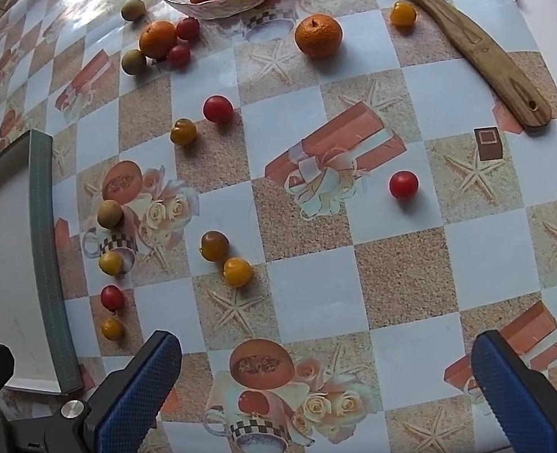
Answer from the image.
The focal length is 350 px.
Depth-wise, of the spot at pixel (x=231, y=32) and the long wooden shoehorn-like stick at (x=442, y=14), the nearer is the long wooden shoehorn-like stick at (x=442, y=14).
